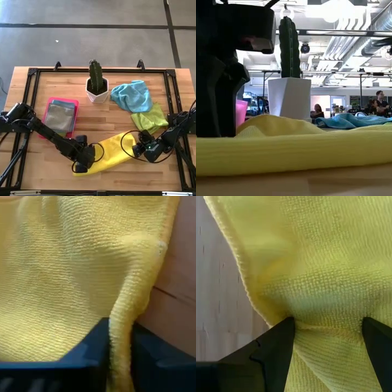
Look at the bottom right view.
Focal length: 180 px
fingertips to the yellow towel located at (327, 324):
0.3 centimeters
